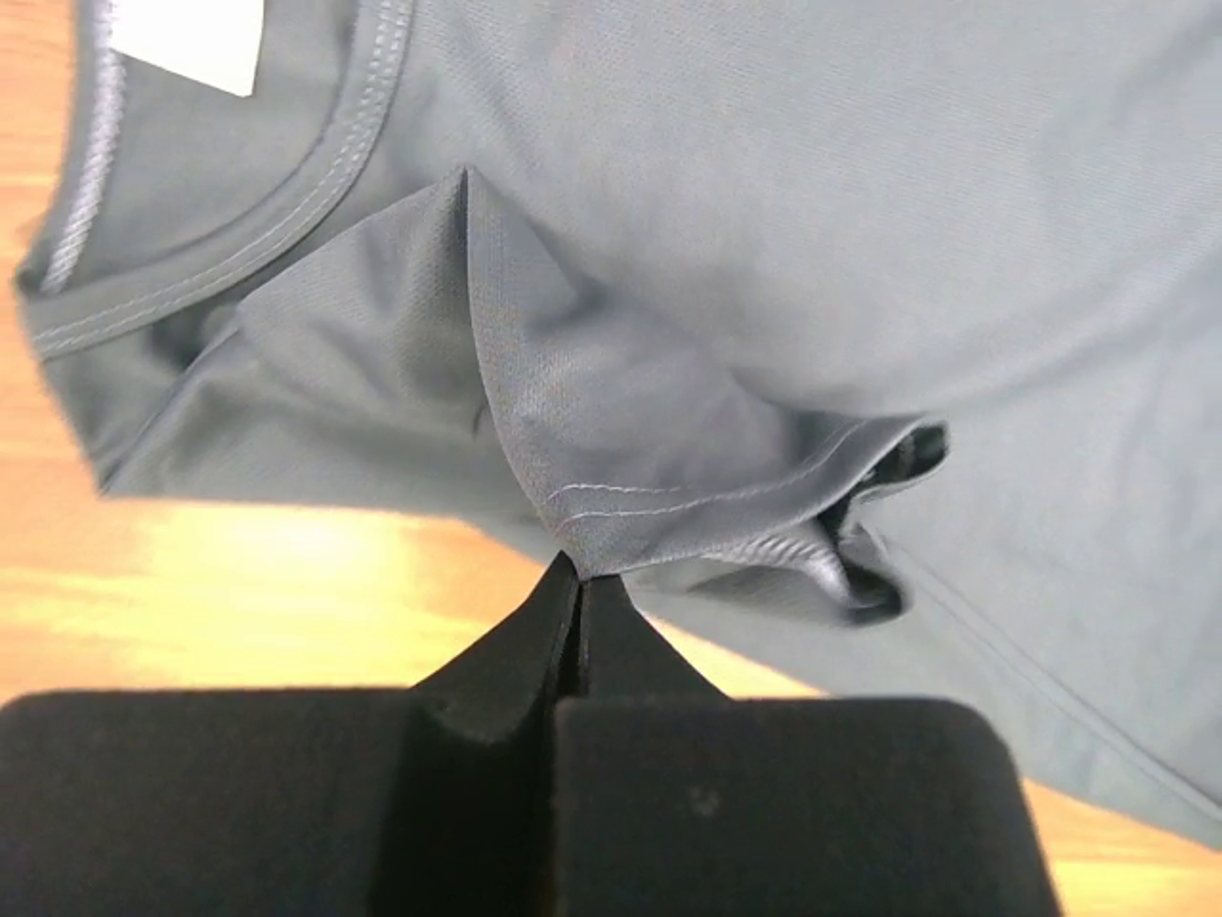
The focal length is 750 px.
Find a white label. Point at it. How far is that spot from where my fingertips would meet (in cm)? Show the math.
Where the fingertips would meet: pixel (583, 562), depth: about 14.9 cm
White label: pixel (201, 39), depth: about 17.8 cm
Ahead = object depth - fingertip depth = 17.8 - 14.9 = 2.9 cm
Right of the fingertips: about -9.3 cm
Down from the fingertips: about -12.2 cm
Total distance = sqrt(ahead^2 + right^2 + down^2) = sqrt(2.9^2 + (-9.3)^2 + (-12.2)^2) = 15.6 cm
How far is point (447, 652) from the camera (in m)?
0.23
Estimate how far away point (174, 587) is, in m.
0.21
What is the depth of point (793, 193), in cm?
21.1
